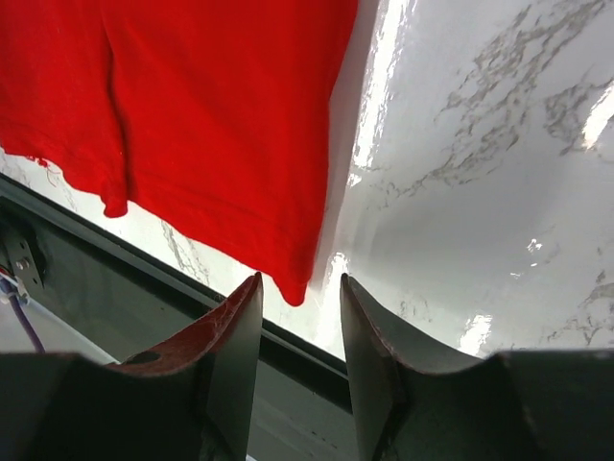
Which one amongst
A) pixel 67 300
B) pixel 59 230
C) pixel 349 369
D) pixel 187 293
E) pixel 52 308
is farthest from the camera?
pixel 52 308

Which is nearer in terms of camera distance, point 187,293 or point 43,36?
point 43,36

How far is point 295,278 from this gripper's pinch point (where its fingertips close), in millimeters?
20

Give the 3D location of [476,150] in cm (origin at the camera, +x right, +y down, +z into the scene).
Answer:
(5.3, -2.5, 11.5)

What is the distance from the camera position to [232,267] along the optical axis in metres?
0.20

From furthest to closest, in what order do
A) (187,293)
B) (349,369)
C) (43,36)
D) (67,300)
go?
(67,300) → (187,293) → (43,36) → (349,369)

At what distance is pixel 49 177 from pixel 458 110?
0.895 feet

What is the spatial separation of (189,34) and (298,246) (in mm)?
94

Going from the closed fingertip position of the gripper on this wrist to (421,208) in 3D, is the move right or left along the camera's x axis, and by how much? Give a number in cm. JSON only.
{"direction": "right", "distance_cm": 4.3}

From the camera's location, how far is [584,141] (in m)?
0.10

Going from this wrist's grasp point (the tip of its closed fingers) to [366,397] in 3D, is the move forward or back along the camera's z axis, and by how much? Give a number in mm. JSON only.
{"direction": "back", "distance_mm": 62}

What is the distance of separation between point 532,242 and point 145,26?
16.8cm

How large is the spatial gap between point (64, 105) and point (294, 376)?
201 mm

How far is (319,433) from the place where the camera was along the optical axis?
22.8 centimetres

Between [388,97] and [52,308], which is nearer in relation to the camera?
[388,97]

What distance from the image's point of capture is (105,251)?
0.28 meters

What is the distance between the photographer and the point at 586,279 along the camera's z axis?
11.6 cm

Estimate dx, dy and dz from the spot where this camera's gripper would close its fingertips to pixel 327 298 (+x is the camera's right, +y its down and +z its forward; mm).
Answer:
(12, 11, 28)

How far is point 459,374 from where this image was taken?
4.2 cm

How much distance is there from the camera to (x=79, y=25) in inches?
6.75

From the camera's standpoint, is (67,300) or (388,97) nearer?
(388,97)

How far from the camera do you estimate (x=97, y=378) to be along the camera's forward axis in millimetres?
38

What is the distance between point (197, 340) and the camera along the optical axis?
84 millimetres

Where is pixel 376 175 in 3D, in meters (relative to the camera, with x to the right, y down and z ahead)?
(0.026, -0.020, 0.136)

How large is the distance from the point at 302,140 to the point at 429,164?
46mm

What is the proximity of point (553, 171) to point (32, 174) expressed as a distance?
32.2 cm

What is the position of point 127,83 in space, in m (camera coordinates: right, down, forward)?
(-0.083, -0.069, 0.173)
